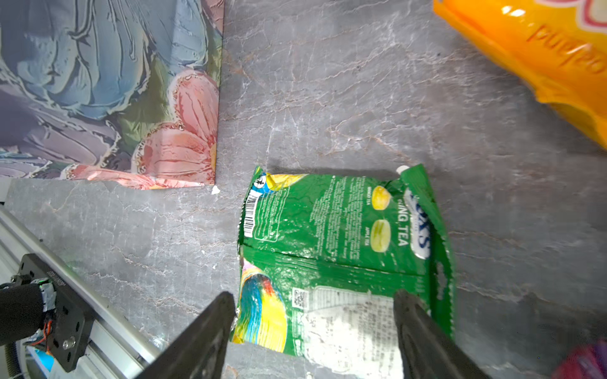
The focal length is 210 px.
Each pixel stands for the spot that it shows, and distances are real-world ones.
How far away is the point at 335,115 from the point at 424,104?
67 mm

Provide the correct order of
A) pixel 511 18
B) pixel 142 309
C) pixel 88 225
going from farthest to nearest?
pixel 88 225
pixel 142 309
pixel 511 18

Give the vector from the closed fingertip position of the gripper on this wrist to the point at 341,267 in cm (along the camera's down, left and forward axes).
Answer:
(-0.2, -1.9, 3.4)

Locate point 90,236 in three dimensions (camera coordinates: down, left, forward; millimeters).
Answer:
(70, 304, 295)

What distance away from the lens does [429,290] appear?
11.7 cm

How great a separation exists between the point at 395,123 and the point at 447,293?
109 millimetres

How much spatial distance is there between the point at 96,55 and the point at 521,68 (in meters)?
0.229

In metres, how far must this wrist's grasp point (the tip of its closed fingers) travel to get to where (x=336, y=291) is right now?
0.041

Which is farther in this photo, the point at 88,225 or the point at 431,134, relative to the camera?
the point at 88,225

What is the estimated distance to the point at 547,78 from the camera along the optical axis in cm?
8.7

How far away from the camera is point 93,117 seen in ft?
0.432

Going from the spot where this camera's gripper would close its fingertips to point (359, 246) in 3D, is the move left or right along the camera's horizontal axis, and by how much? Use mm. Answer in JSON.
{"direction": "right", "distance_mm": 30}

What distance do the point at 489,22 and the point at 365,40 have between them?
10.0 centimetres

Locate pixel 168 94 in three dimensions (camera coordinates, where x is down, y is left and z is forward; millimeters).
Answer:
(-67, 118, 176)

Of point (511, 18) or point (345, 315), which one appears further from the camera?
point (345, 315)

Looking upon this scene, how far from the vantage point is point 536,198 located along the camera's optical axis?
0.128 m

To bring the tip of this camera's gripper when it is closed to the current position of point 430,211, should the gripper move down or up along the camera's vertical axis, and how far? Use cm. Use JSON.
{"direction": "up", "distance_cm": 3.5}

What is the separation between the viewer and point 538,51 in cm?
8.9

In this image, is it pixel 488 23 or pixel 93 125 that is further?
pixel 93 125

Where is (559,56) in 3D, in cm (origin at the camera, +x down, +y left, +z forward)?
(-4.7, -9.9, 8.6)

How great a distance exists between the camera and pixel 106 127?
138mm

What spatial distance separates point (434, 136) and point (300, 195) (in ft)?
0.336

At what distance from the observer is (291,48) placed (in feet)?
0.677

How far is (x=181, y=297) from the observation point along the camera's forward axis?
22.2 cm

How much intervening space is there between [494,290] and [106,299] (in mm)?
397

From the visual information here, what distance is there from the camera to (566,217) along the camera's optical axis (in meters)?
0.123

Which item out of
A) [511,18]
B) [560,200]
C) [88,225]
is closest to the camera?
[511,18]
